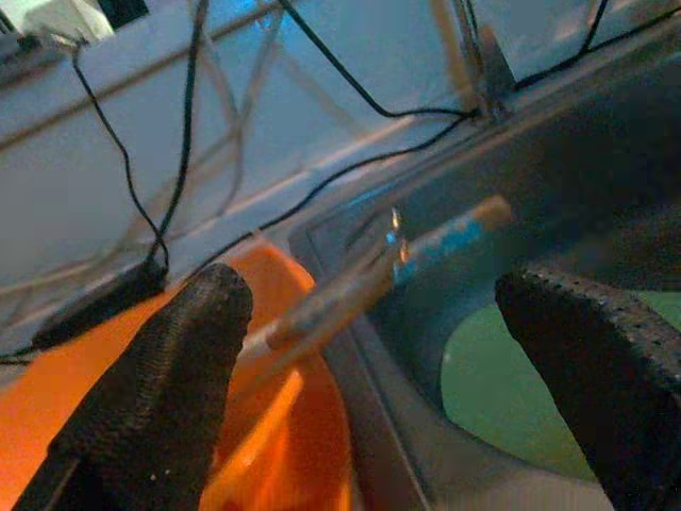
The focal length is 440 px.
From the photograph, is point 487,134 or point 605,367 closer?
point 605,367

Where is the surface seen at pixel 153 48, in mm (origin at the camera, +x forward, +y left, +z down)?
(403, 179, -196)

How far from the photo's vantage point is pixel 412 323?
42.3 cm

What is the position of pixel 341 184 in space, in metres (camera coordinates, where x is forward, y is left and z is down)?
(0.499, 0.003, -0.083)

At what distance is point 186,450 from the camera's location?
0.228ft

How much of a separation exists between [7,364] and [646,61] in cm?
73.1

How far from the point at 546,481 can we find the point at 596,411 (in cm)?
8.6

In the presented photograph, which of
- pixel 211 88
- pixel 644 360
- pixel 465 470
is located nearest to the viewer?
pixel 644 360

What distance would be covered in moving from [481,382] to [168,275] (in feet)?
1.136

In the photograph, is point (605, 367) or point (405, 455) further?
point (405, 455)

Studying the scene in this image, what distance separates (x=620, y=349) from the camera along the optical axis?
0.065m

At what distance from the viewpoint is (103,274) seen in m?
0.480

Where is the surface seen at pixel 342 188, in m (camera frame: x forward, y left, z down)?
(0.495, 0.002, -0.077)

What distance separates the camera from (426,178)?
0.431 m

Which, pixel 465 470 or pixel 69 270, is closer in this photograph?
pixel 465 470

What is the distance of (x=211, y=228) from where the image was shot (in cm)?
48.8

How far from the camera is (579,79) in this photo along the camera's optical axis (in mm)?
473

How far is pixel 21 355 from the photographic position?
462mm

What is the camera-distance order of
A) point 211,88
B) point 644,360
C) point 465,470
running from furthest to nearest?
point 211,88
point 465,470
point 644,360

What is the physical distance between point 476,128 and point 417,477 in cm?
40.7

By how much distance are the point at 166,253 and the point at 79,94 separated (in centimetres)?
17.5

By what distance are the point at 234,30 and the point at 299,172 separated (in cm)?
15.7

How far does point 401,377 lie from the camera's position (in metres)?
0.208
